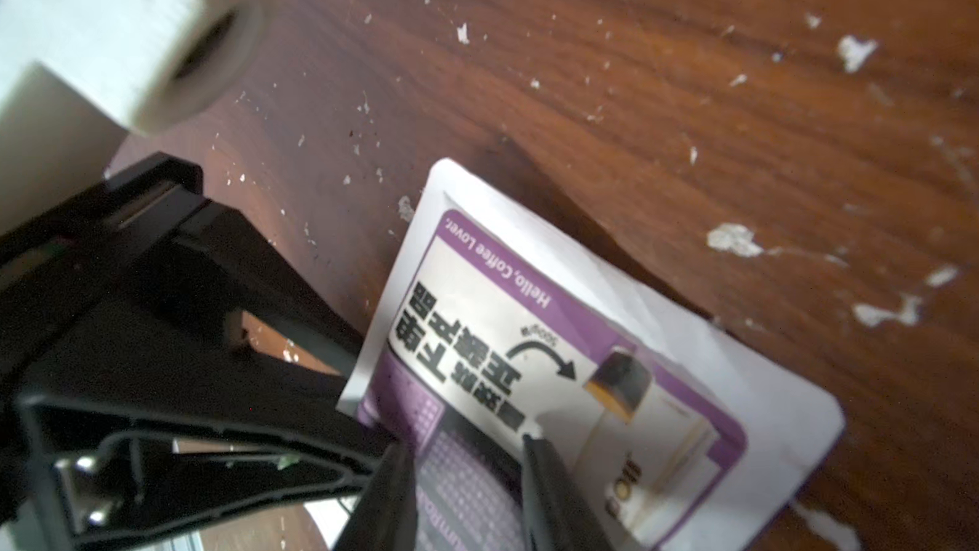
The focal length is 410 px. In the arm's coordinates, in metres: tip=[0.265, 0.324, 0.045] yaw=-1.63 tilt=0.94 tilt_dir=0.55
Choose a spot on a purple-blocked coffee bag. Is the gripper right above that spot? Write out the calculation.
Purple-blocked coffee bag: at (643, 372)
Spot straight below the gripper: (485, 454)
Offset right in the picture ≈ 0.039 m
Offset up in the picture ≈ 0.020 m
Picture right, in the arm's axes = (cos(yaw), sin(yaw)) = (cos(-1.63), sin(-1.63)) = (-0.059, -0.998)
Picture up, in the arm's axes = (-sin(yaw), cos(yaw)) = (0.998, -0.059)
Move = offset right · picture right + offset up · picture up = 0.039 · (-0.059, -0.998) + 0.020 · (0.998, -0.059) = (0.018, -0.040) m
New position = tip + move = (0.265, 0.324) + (0.018, -0.040) = (0.283, 0.284) m
Length of the move = √(0.018² + (-0.040)²) = 0.044 m
Lined up (within 0.02 m)? 0.044 ≥ 0.02, so no
